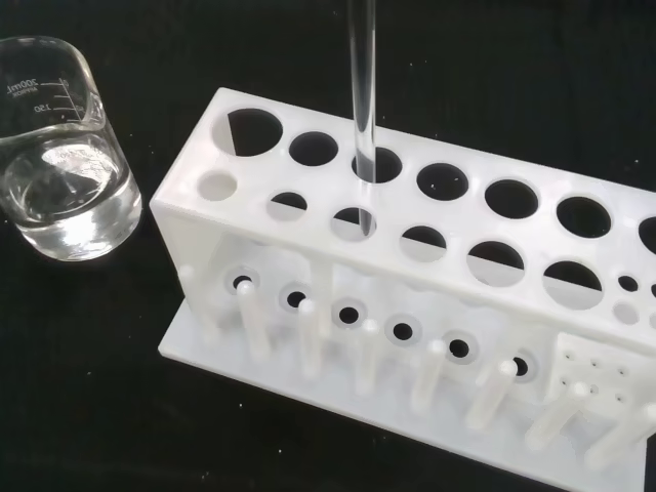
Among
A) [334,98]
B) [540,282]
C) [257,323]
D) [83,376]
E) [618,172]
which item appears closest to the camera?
[540,282]

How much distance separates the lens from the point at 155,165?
374 millimetres

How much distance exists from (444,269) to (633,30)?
12.21 inches

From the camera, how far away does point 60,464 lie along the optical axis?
11.14 inches

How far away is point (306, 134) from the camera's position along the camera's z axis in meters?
0.274

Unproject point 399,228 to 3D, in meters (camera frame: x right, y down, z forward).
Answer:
(0.027, -0.007, 0.245)

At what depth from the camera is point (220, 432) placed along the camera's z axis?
0.953ft

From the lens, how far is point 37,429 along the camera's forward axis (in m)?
0.291

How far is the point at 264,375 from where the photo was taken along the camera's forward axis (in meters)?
0.301

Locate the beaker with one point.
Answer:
[63, 164]

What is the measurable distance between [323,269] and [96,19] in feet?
0.999

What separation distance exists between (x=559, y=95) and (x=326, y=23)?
0.166 meters

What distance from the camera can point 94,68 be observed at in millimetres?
418

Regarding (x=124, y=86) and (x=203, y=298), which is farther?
(x=124, y=86)

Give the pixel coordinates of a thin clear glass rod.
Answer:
(362, 92)

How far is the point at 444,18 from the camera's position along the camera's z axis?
446 mm

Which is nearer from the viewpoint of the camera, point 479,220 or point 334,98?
point 479,220

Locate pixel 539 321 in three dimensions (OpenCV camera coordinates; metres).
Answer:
(0.075, 0.027, 0.226)

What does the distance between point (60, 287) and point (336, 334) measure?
14.7 cm
